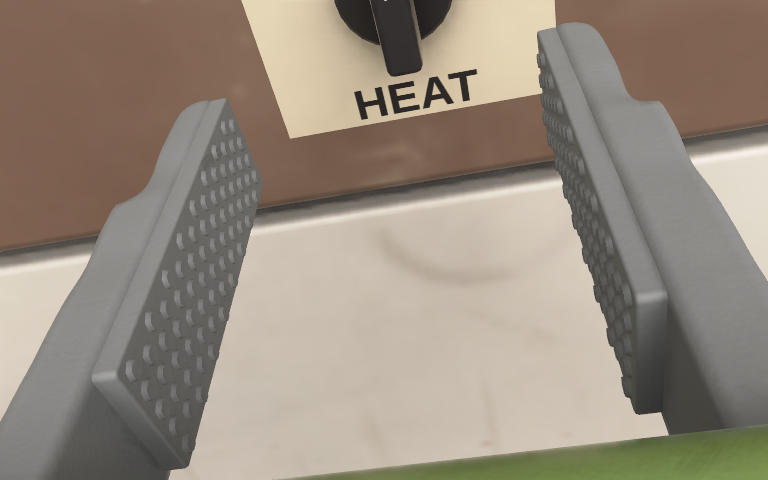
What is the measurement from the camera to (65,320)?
0.300 feet

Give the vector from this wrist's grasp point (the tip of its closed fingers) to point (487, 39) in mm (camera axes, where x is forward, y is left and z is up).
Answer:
(63, -30, 30)

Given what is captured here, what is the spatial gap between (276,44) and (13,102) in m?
0.091

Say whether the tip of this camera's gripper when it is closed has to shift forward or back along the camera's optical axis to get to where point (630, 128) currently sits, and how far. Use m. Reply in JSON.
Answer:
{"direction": "back", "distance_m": 0.049}

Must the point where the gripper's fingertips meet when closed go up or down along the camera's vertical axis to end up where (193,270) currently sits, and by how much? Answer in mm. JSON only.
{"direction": "down", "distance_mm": 36}

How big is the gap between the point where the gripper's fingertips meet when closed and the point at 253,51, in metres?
0.084

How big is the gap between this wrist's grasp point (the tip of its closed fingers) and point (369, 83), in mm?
76

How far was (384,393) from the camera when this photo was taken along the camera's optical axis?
318 mm

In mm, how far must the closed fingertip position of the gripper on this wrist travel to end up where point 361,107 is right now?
80

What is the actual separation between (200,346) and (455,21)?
0.447ft

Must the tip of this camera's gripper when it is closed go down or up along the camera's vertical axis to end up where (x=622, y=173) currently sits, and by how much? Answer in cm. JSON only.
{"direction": "down", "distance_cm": 2.2}

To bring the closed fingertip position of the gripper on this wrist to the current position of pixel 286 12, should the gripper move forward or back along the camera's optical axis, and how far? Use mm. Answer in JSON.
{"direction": "forward", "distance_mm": 58}

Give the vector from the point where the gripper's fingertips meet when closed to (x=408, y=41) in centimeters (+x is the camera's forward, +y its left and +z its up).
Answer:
(3.5, -0.5, 2.1)

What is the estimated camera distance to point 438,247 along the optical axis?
258 millimetres

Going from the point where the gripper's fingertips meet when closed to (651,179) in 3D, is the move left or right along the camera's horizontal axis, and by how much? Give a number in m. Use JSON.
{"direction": "right", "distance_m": 0.032}

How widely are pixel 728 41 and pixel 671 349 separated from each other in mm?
167

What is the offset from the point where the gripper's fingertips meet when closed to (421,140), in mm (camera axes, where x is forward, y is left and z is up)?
(87, -12, 3)

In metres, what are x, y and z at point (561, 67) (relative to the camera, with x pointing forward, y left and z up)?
(0.112, -0.030, 0.029)

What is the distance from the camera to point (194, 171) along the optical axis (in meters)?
0.115

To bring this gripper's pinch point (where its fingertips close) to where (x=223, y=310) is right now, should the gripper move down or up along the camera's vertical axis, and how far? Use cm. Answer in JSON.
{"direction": "down", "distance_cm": 4.3}
